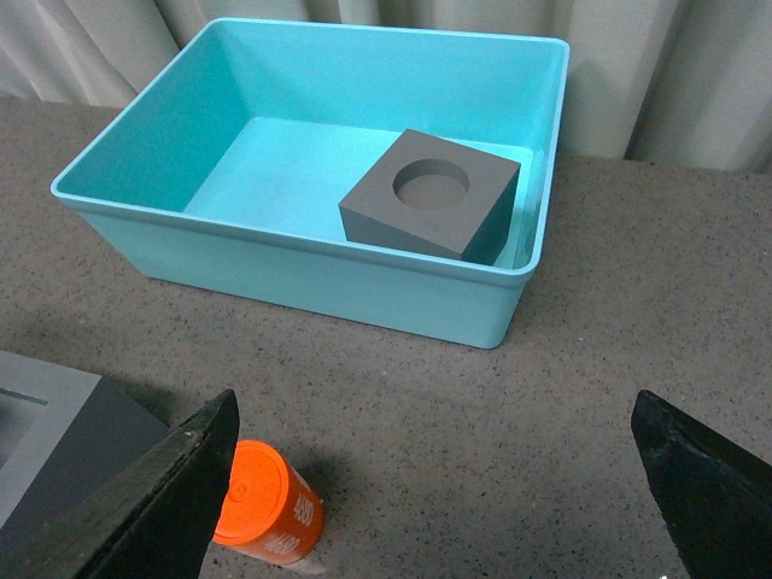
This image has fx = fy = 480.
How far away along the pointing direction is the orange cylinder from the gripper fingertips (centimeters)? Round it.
approximately 6 centimeters

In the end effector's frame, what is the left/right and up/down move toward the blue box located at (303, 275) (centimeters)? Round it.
6 centimeters to the left, 7 centimeters down

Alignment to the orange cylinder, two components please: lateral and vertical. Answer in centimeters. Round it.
6 centimeters to the left, 11 centimeters down

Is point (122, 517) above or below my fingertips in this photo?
below

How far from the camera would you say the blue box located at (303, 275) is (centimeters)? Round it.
approximately 31 centimeters

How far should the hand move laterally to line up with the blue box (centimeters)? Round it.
6 centimeters to the left

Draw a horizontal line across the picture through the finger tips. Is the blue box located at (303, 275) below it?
no

